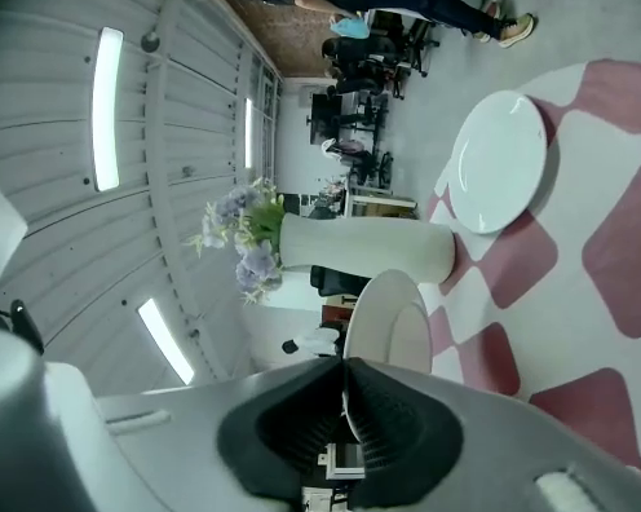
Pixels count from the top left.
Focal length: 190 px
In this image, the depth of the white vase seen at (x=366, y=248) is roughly 24.3 cm.
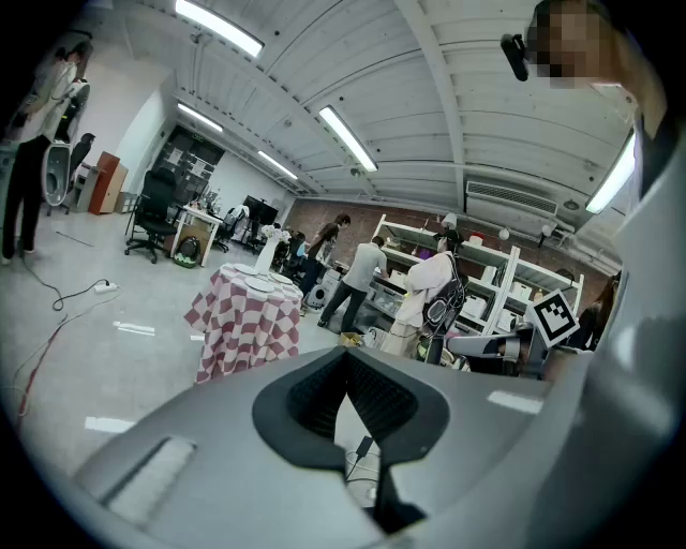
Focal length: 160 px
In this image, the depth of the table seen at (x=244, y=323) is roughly 65.3 cm.
